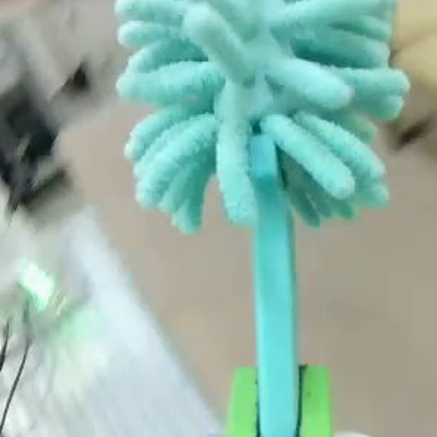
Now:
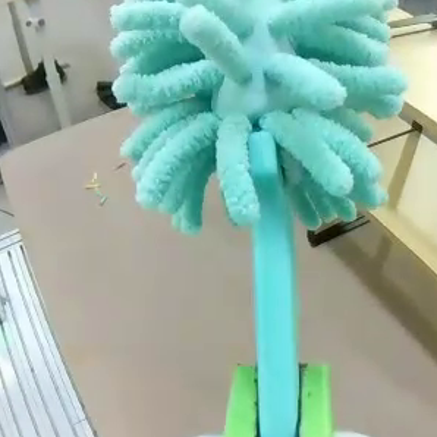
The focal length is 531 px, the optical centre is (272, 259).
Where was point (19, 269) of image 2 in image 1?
[100, 244]
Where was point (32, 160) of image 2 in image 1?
[87, 137]
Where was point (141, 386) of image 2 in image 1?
[243, 328]
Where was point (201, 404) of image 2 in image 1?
[312, 333]
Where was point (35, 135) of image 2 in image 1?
hidden
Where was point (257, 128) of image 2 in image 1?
moved
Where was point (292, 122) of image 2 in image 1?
moved
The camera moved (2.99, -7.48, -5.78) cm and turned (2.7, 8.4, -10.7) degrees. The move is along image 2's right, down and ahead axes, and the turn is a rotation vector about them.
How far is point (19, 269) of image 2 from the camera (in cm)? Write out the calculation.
Same point in image 1: (100, 244)
Lens distortion: too large to triangulate
Depth by eye ≈ 101.3 cm
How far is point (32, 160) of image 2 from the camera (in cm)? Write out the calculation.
Same point in image 1: (87, 137)
Lens distortion: too large to triangulate
Depth by eye ≈ 103.9 cm
